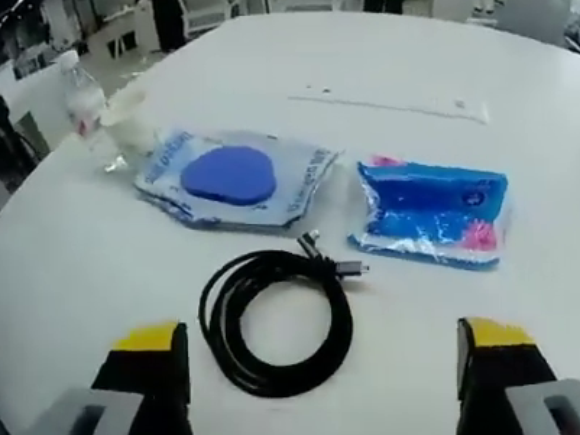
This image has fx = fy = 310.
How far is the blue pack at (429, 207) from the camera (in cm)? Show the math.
Actual size ~ 7.9 cm
Edges: (423, 260), (434, 165)
Size in the image = sqrt((434 - 423)**2 + (260 - 165)**2) = 96 px
Depth = focal length * actual size / size in the image = 310 * 7.9 / 96 = 25.5 cm
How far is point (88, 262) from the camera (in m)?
0.252
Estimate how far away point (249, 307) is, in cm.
21.8
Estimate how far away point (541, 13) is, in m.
1.462
